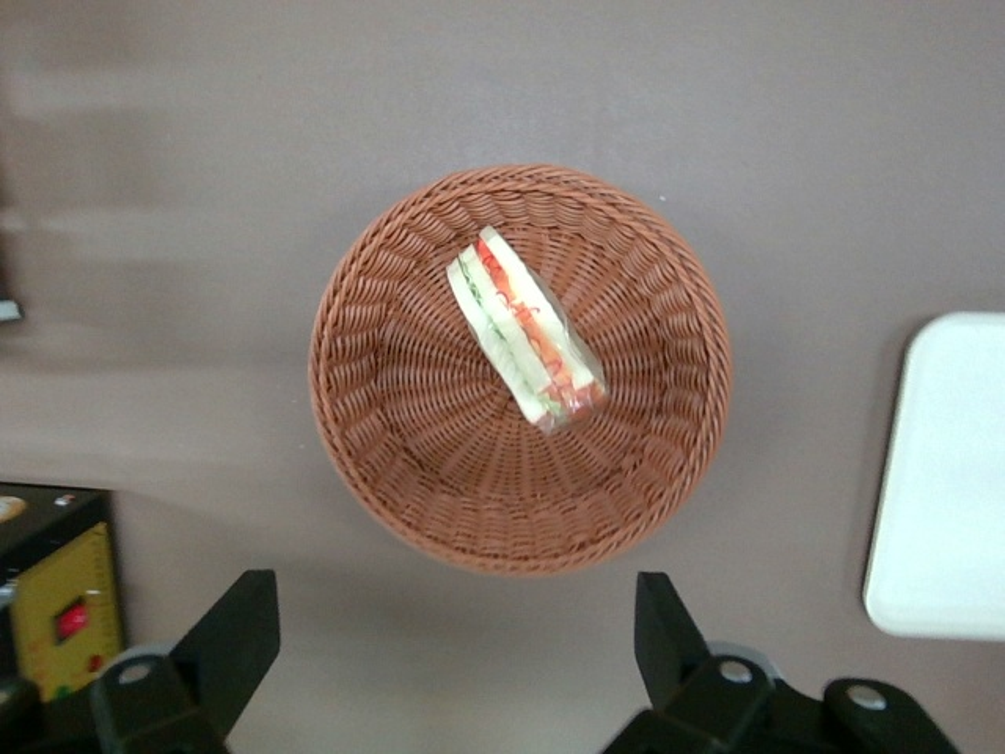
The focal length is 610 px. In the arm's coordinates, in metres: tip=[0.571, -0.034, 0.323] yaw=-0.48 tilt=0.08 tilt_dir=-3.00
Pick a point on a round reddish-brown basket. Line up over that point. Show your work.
Round reddish-brown basket: at (427, 435)
Going straight down, the gripper lands at: (515, 365)
Error right in the picture ≈ -0.069 m
Error up in the picture ≈ -0.054 m
Picture right, in the arm's axes = (cos(yaw), sin(yaw)) = (cos(-0.48), sin(-0.48)) = (0.887, -0.462)
Picture up, in the arm's axes = (-sin(yaw), cos(yaw)) = (0.462, 0.887)
Move = error right · picture right + error up · picture up = -0.069 · (0.887, -0.462) + (-0.054) · (0.462, 0.887) = (-0.086, -0.016) m
New position = tip + move = (0.571, -0.034) + (-0.086, -0.016) = (0.485, -0.050) m
Distance to move = √((-0.086)² + (-0.016)²) = 0.087 m
Lined up already (within 0.02 m)? 0.087 ≥ 0.02, so no
